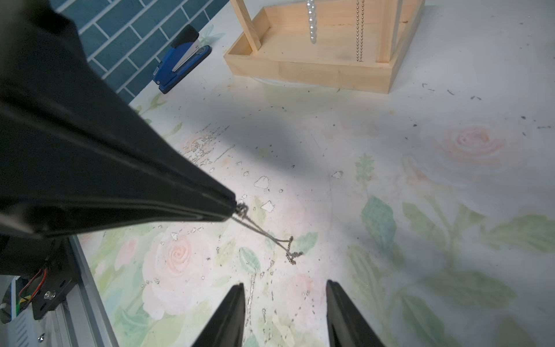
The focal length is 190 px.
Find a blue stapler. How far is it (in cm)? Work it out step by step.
Pixel: (186, 54)
Opposite edges: (154, 80), (198, 39)
Size in the image = √((198 − 154)² + (80 − 39)²) = 60 px
True size ≈ 13.7 cm
Depth = focal length × true size / size in the image = 190 × 13.7 / 60 = 43.4 cm
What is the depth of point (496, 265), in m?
0.160
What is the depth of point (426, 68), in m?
0.267
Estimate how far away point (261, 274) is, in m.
0.216
